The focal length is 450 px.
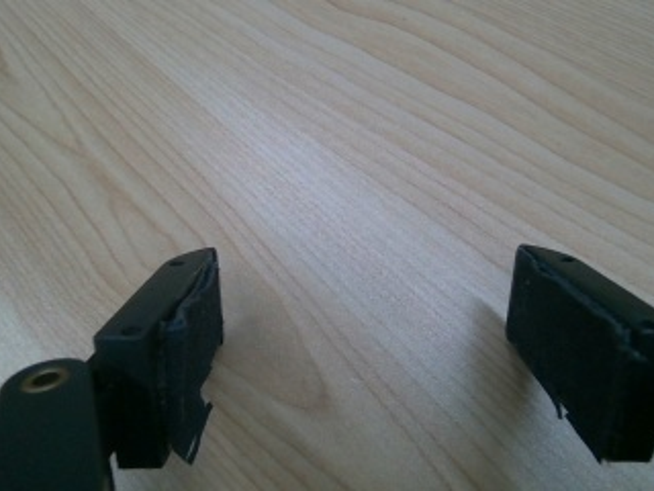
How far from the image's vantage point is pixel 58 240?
0.118 metres

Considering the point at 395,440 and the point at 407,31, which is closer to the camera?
the point at 395,440

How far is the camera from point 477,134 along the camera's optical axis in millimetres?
140

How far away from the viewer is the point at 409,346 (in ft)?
0.346

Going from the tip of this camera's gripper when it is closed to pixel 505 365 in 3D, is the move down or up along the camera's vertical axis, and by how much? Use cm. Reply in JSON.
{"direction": "down", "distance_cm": 2.2}

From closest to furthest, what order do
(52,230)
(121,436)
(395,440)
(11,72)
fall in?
(121,436) → (395,440) → (52,230) → (11,72)

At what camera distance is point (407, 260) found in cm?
11.9

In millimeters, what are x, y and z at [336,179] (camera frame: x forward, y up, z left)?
(132, 20, -3)

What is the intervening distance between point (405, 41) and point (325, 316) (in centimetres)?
11.0

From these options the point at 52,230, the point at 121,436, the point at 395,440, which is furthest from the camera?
the point at 52,230

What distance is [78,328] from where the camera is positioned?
0.106m

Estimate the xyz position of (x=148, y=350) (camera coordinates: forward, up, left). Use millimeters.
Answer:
(62, -15, 25)

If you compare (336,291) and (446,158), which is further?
(446,158)

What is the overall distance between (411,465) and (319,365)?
0.094 feet

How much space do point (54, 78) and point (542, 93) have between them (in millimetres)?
166

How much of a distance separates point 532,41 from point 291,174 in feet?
0.346

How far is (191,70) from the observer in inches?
6.06

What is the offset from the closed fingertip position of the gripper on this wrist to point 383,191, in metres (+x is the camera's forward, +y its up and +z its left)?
(0.017, 0.022, -0.007)

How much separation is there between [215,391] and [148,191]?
6.2 cm

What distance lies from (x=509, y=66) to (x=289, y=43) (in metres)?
0.079

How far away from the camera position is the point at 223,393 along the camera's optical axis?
10.0 cm

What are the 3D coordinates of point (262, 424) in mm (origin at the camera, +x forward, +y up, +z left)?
(96, -39, 14)

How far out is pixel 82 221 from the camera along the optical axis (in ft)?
0.398

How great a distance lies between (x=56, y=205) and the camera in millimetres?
124

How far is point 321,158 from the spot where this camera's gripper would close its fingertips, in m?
0.042

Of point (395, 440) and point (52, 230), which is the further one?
point (52, 230)

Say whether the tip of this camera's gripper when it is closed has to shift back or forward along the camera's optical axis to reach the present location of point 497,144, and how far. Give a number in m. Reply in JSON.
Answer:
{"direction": "forward", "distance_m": 0.026}
